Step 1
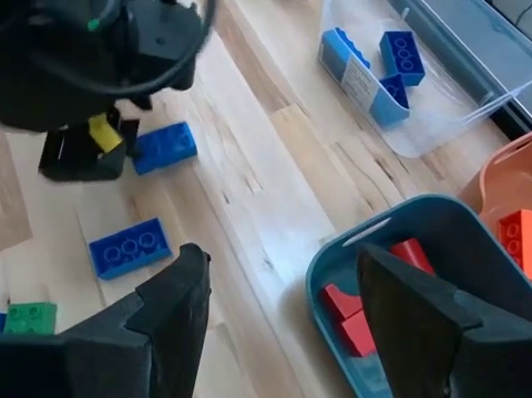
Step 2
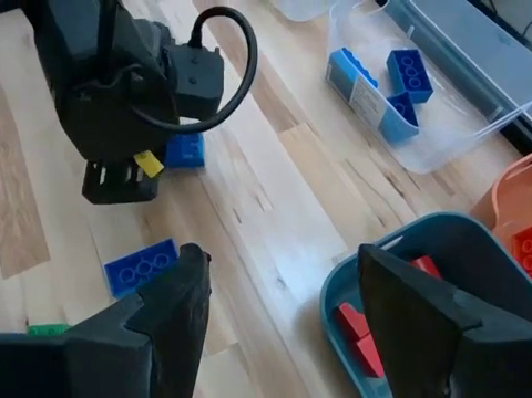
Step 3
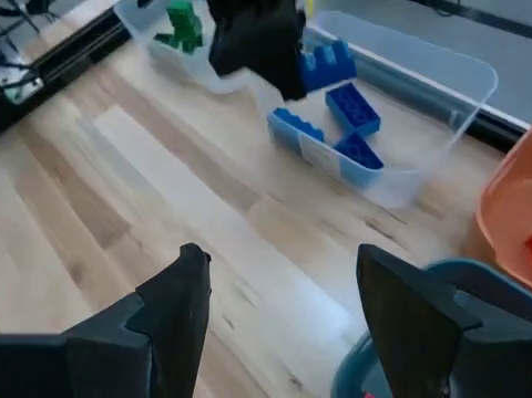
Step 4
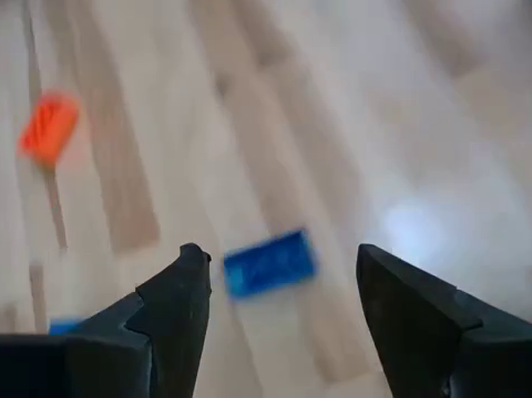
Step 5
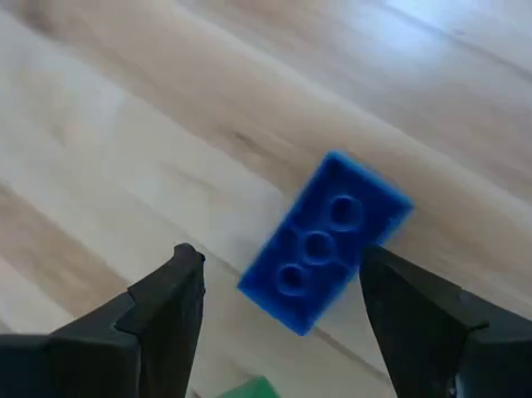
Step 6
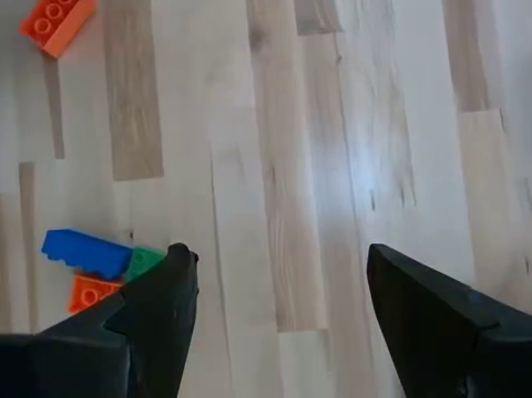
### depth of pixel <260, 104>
32.3 cm.

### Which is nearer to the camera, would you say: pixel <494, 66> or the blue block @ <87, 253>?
The blue block @ <87, 253>.

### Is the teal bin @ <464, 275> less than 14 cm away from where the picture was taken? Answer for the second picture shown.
No.

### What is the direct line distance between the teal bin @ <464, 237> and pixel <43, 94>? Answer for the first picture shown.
30.1 cm.

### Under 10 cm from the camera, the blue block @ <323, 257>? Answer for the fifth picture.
No.

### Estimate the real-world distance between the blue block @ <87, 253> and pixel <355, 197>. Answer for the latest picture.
23.0 cm.

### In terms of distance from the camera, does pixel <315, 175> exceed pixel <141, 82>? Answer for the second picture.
Yes.

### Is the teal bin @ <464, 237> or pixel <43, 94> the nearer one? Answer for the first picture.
Pixel <43, 94>.

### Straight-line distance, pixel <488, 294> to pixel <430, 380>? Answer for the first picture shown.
26.7 cm.

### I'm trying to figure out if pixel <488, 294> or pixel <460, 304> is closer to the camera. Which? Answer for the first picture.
Pixel <460, 304>.

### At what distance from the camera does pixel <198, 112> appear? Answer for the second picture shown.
27.7 cm.

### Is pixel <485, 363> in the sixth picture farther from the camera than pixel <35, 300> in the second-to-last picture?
No.

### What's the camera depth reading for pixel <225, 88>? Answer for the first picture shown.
40.9 cm.

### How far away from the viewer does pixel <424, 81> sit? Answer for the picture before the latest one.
12.7 cm.

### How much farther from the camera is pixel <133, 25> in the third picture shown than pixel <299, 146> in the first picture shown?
13.8 cm.

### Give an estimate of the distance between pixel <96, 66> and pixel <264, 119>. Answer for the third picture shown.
30.8 cm.

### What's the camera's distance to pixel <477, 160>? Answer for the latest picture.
32.3 cm.

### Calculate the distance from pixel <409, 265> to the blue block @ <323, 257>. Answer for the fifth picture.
4.1 cm.

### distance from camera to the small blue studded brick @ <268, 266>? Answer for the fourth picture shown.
26.0 cm.

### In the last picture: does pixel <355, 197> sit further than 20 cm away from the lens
Yes.

